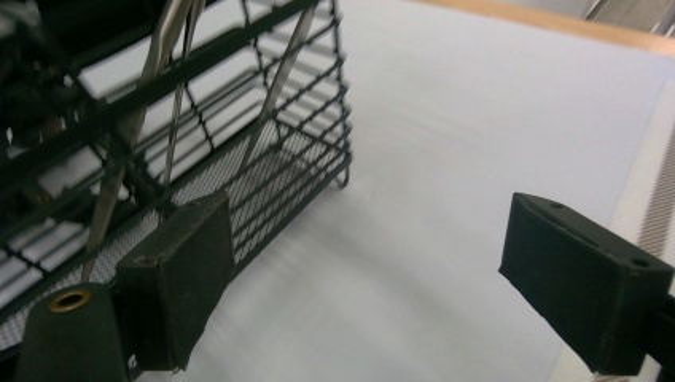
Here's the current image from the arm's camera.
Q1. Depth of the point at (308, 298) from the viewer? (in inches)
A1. 7.5

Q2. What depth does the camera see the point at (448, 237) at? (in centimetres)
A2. 20.5

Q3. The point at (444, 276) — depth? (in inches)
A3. 7.5

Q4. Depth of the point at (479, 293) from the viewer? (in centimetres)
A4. 18.3

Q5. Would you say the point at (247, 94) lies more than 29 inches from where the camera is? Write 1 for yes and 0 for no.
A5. 0

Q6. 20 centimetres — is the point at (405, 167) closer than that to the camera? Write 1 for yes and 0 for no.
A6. 0

